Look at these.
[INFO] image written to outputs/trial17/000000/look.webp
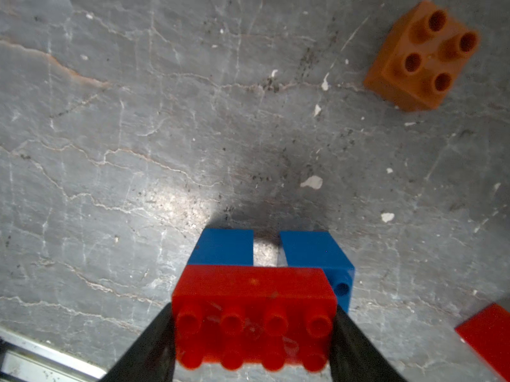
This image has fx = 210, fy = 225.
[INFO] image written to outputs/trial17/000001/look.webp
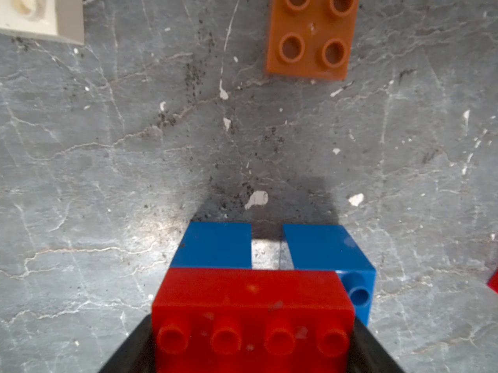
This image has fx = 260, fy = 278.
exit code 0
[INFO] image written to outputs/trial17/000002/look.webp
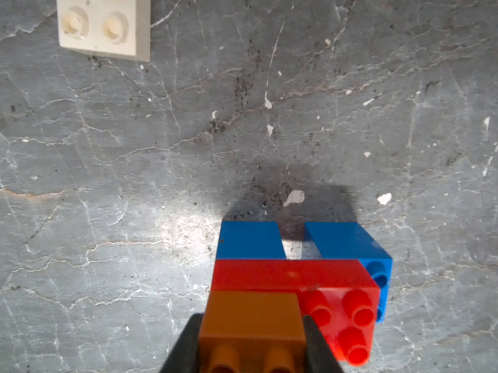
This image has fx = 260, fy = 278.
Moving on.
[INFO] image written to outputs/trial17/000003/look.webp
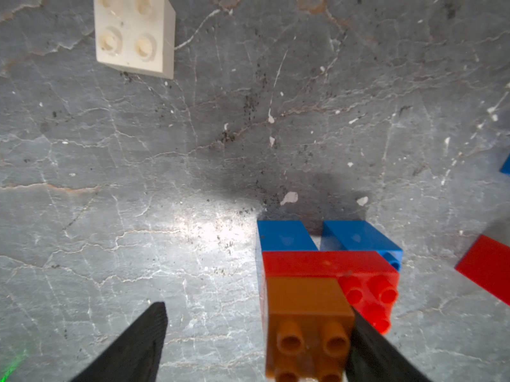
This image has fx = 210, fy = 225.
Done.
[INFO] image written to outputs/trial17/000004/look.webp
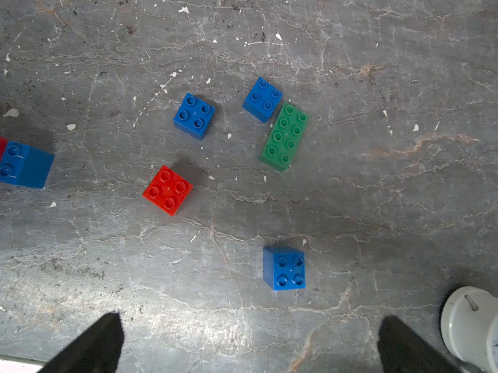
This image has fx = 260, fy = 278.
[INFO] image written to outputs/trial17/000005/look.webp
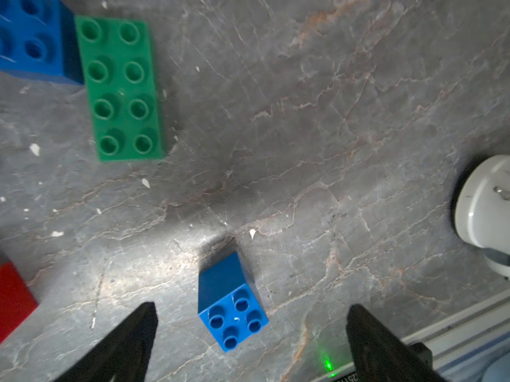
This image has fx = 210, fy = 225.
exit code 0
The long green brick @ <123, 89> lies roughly 4.8 inches from the fingertips.
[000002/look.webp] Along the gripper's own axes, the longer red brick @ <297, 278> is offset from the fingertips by 0.7 inches to the right, 0.2 inches up and 0.6 inches forward.
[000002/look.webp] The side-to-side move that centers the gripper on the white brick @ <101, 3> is 2.5 inches to the left.
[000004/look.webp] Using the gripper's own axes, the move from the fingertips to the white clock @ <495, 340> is 9.9 inches to the right, 7.0 inches down and 4.5 inches forward.
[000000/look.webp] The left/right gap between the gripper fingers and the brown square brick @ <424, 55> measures 2.9 inches to the right.
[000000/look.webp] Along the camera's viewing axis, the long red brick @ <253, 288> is 3.3 inches out.
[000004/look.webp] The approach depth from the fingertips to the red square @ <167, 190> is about 5.6 inches.
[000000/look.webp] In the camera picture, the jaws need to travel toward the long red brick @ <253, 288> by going up.
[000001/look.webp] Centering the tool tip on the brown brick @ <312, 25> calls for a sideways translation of 0.8 inches to the right.
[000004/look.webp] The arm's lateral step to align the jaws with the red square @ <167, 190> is 3.1 inches to the left.
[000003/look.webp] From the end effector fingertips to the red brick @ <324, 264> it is 1.5 inches.
